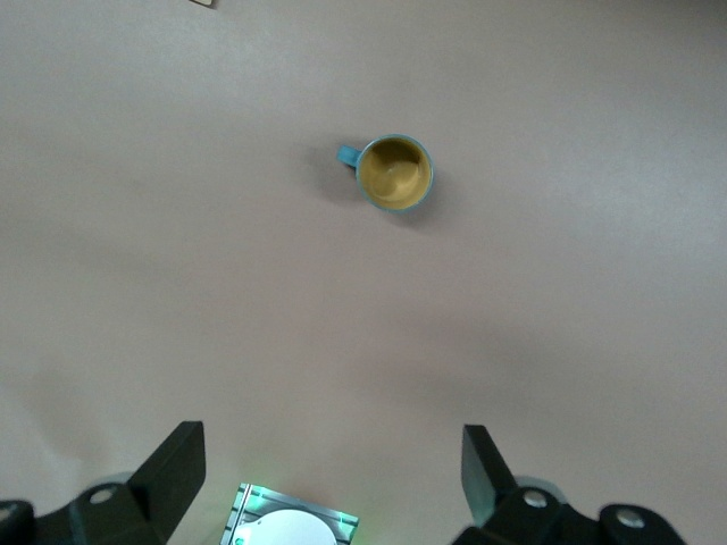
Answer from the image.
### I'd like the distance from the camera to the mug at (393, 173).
532 mm.

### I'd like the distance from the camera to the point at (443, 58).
526 mm.

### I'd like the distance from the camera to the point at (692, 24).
514 mm.

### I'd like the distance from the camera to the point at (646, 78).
528 mm.

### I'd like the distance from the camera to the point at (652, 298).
595 mm.

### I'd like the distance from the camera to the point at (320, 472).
671 mm.

